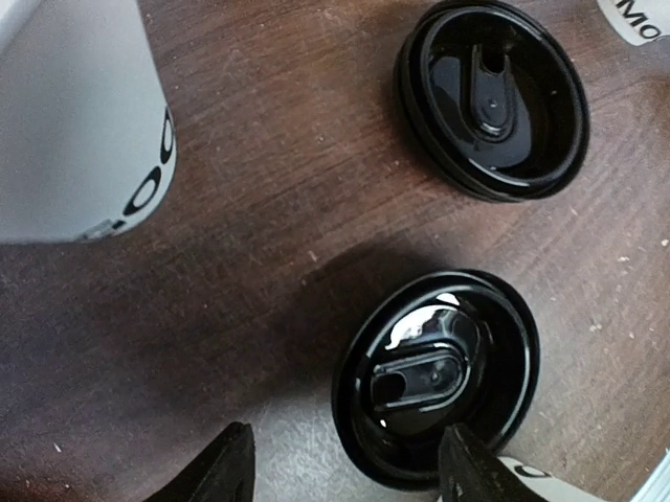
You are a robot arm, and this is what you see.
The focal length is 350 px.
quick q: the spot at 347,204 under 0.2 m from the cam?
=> yes
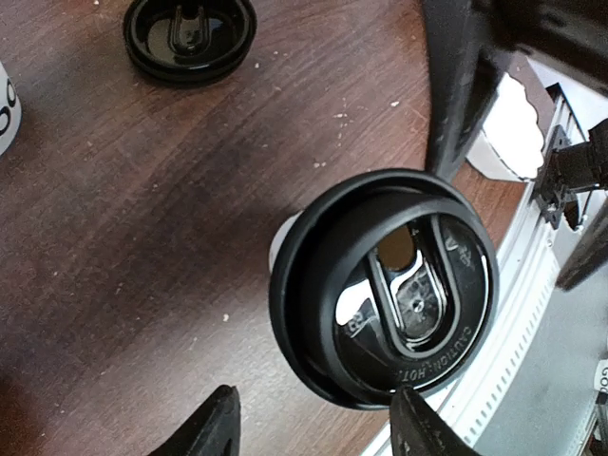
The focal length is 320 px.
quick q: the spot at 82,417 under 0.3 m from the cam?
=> yes
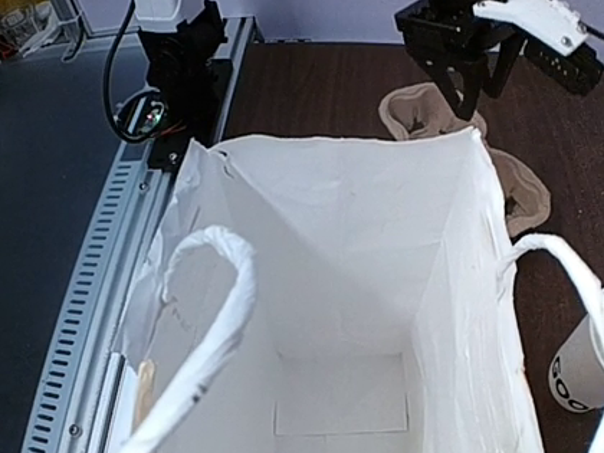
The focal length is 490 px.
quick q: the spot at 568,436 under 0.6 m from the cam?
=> yes
